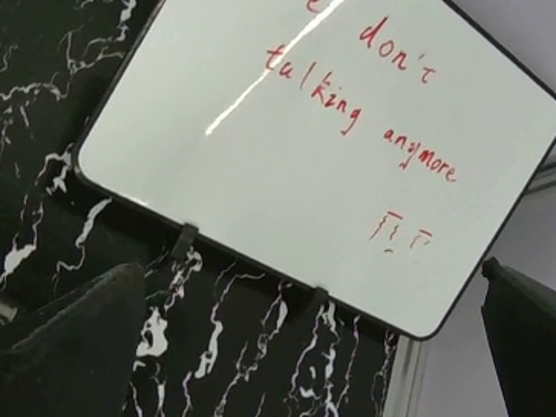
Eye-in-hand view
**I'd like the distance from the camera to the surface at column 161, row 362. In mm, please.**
510

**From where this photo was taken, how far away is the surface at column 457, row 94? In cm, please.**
56.5

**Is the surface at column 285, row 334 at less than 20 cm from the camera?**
no

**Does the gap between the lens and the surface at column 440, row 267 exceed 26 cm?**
yes

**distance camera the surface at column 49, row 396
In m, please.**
0.101

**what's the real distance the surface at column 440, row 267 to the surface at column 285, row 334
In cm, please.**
17.7

